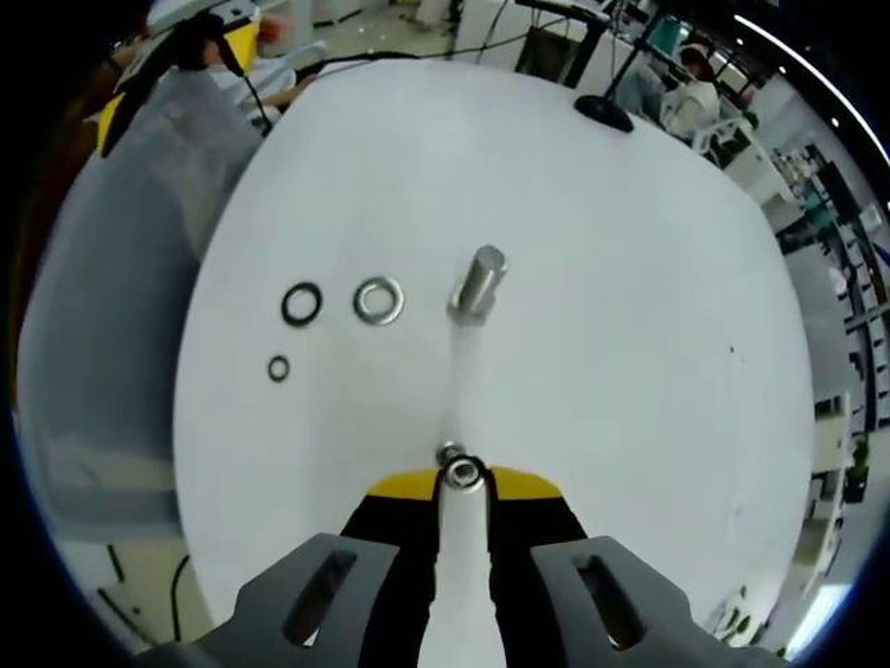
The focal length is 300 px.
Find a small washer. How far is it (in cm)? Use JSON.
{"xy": [384, 284], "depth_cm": 20.6}
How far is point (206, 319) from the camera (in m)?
0.18
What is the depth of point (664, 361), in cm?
22.5
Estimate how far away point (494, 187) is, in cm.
24.6
